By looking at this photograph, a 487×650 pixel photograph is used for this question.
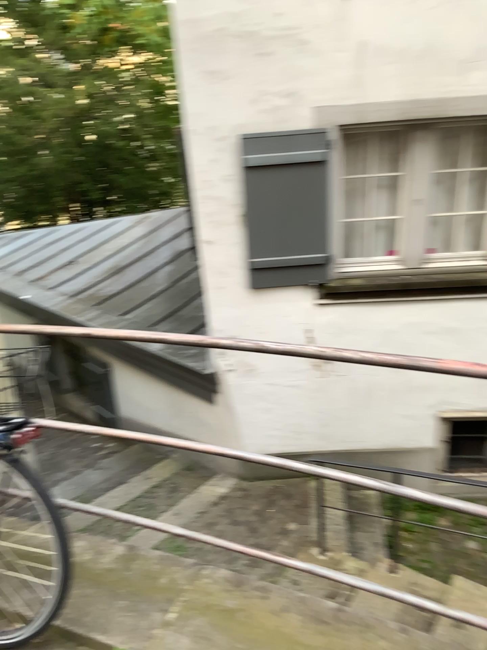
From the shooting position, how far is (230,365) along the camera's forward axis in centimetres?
482

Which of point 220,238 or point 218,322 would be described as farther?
point 218,322

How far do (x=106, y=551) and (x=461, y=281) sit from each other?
359cm

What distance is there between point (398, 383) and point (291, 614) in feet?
10.6

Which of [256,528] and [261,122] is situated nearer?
[261,122]

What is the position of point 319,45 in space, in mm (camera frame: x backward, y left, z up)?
(-3797, -530, 1956)

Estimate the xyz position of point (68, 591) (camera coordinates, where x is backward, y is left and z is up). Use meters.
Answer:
(-1.82, 0.60, -0.91)

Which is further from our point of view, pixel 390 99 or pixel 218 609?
pixel 390 99

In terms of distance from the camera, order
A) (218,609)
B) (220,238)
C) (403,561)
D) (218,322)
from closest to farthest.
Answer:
(218,609), (403,561), (220,238), (218,322)

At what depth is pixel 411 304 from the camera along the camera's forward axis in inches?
178

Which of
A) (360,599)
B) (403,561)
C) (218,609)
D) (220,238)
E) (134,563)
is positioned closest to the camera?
(360,599)

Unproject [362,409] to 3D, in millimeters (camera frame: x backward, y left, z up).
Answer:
(-4820, -1060, -767)

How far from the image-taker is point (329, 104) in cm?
394

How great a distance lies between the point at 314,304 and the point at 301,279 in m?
0.27

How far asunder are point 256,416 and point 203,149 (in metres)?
2.37

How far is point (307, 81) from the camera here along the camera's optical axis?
388 centimetres

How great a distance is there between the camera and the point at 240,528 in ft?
14.6

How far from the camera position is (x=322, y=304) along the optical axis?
4.54 meters

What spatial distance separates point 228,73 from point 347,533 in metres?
3.70

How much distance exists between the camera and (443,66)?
384 cm

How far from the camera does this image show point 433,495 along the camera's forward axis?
3.80 ft

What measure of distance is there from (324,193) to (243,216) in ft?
2.13

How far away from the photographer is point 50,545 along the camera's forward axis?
6.73ft
